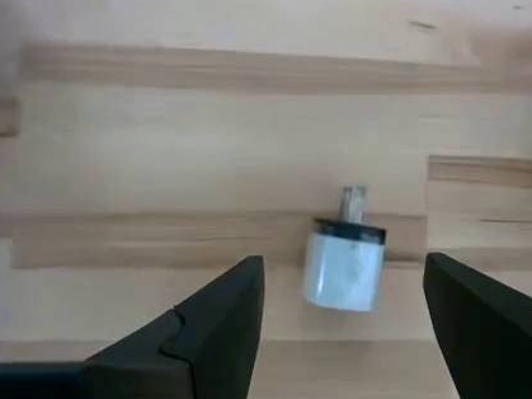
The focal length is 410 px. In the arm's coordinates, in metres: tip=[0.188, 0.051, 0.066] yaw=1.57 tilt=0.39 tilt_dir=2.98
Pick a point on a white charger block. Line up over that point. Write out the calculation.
White charger block: pixel (344, 258)
Going straight down, the gripper lands at: (335, 260)
Gap right in the image ≈ 0.004 m
Gap up in the image ≈ 0.001 m
Image right, in the arm's axes = (cos(yaw), sin(yaw)) = (cos(1.57), sin(1.57)) = (0.001, 1.000)
Image up, in the arm's axes = (-sin(yaw), cos(yaw)) = (-1.000, 0.001)
Move = gap right × image right + gap up × image up = 0.004 × (0.001, 1.000) + 0.001 × (-1.000, 0.001) = (-0.001, 0.004) m
Target = tip + move = (0.188, 0.051) + (-0.001, 0.004) = (0.187, 0.055) m
Length of the move = √((-0.001)² + 0.004²) = 0.004 m
Lined up to begin with (within 0.02 m)? 0.004 < 0.02, so yes
